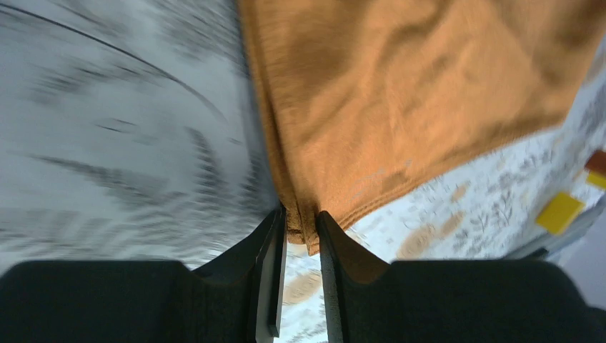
| the yellow block at column 562, row 209 z distance from camera | 0.377 m |
| the cloth at column 402, row 85 distance from lens | 0.148 m |
